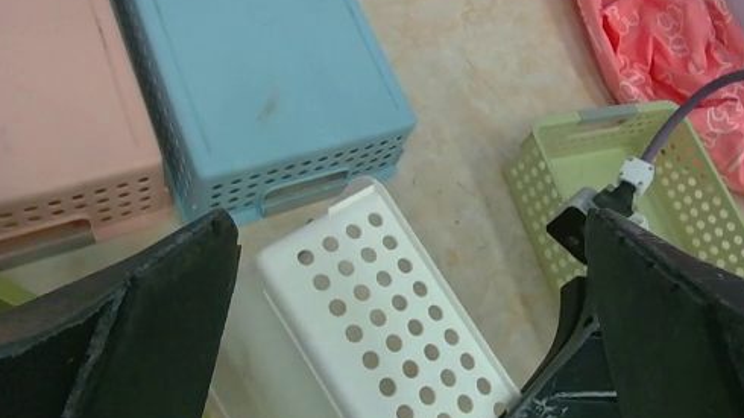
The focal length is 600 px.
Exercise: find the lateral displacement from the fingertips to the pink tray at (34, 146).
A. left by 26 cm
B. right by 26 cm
A. left by 26 cm
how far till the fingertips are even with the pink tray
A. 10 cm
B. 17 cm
B. 17 cm
